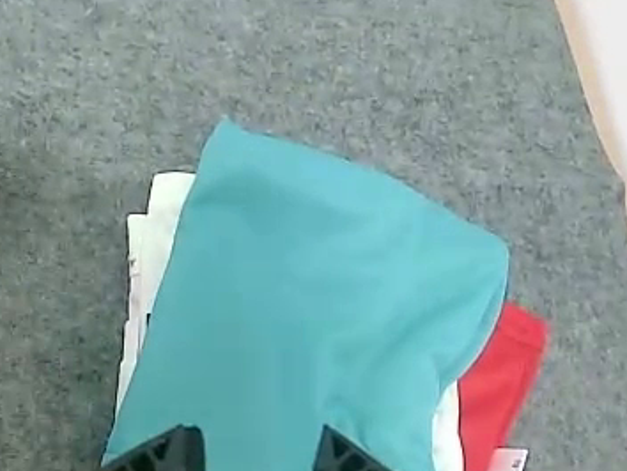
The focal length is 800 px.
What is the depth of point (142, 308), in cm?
32.7
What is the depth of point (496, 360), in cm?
36.0
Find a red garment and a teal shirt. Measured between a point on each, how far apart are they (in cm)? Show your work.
Red garment: at (496, 383), depth ≈ 35.6 cm
Teal shirt: at (326, 294), depth ≈ 32.2 cm
Difference in the image plane ≈ 8.8 cm
Depth difference = 35.6 − 32.2 = 3.4 cm
Straight-line distance = √(difference in the image plane² + depth difference²) = √(8.8² + 3.4²) = 9.4 cm
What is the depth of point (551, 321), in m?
0.443
